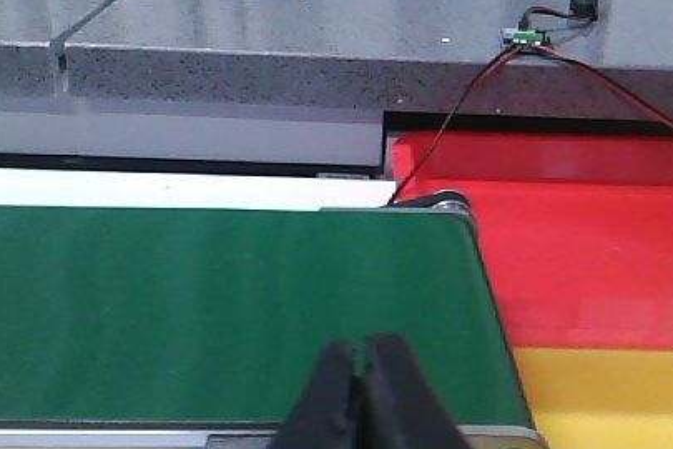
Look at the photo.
The red tray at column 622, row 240 left of the gripper?
Answer: no
What's the distance from my viewpoint to the red tray, in centimetres?
Answer: The red tray sits about 52.4 centimeters away.
